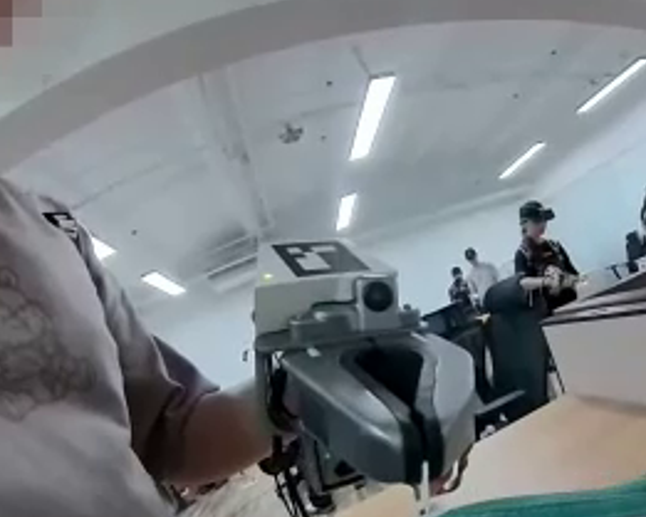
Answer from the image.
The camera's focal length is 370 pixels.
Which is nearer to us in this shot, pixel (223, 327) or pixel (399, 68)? Pixel (399, 68).
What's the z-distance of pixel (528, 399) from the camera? 4.6 feet.
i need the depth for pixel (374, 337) 0.7 feet.
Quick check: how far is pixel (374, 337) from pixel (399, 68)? 14.3 feet.
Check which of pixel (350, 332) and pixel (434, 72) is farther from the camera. Pixel (434, 72).
